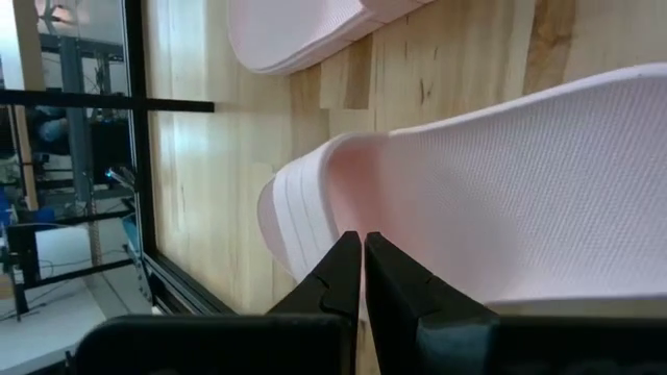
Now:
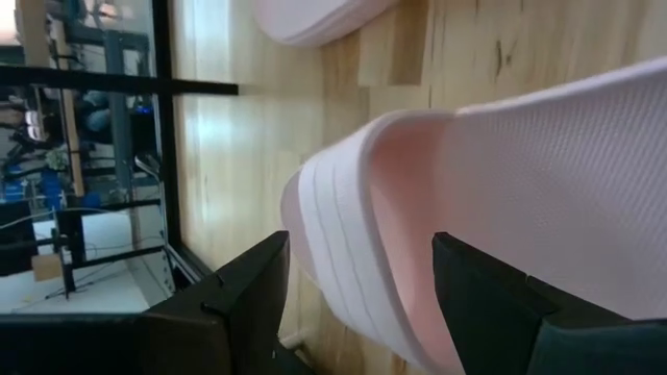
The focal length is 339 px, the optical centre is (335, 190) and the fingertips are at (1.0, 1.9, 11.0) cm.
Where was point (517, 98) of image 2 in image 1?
[433, 123]
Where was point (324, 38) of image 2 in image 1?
[291, 69]
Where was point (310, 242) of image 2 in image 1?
[284, 239]
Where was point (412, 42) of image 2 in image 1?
[361, 76]
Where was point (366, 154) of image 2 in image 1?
[324, 167]
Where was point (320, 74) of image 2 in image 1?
[288, 97]
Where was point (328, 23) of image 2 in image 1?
[294, 60]
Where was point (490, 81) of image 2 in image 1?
[416, 109]
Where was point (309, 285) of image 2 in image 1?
[283, 275]
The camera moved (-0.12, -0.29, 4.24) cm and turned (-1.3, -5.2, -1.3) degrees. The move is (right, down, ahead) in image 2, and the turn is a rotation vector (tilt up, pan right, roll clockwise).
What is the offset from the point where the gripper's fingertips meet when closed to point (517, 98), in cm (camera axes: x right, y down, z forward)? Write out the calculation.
Match in image 1: (433, 123)
Lens distortion: small
Corrected for the turn = (433, 123) rotated by (1.3, 5.2, 1.3) degrees = (470, 115)
Shift in x = 470 - 517 = -47 px
Pixels from centre = 470 - 335 = 135 px
Depth = (focal length * move right - pixels from centre * move ahead) / shift = (339 * (-0.12) - 135 * 4.24) / (-47) = (-40.68 - 572.4) / (-47) = -613.08 / (-47) = 13.0 cm
Right of the camera = (x - centre x) * depth / focal length = (517 - 335) * 13.0 / 339 = 7.0 cm
Down from the camera = (y - centre y) * depth / focal length = (98 - 190) * 13.0 / 339 = -3.5 cm
Offset = (right, down, depth) - fingertips = (7.0, -3.5, 13.0) - (1.0, 1.9, 11.0) = (6.0, -5.4, 2.0) cm
Between the fingers? no
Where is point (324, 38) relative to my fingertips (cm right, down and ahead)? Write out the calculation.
Match in image 1: (291, 69)
Lens distortion: small
Corrected for the turn = (291, 69) rotated by (1.3, 5.2, 1.3) degrees = (325, 61)
Shift in y = 61 - 38 = 23 px
Pixels from centre = 61 - 190 = -129 px
Depth = (focal length * move down - pixels from centre * move ahead) / shift = (339 * (-0.29) - (-129) * 4.24) / 23 = (-98.31 - (-546.96)) / 23 = 448.65 / 23 = 19.5 cm
Right of the camera = (x - centre x) * depth / focal length = (324 - 335) * 19.5 / 339 = -0.6 cm
Down from the camera = (y - centre y) * depth / focal length = (38 - 190) * 19.5 / 339 = -8.7 cm
Offset = (right, down, depth) - fingertips = (-0.6, -8.7, 19.5) - (1.0, 1.9, 11.0) = (-1.6, -10.6, 8.5) cm
Between the fingers? no
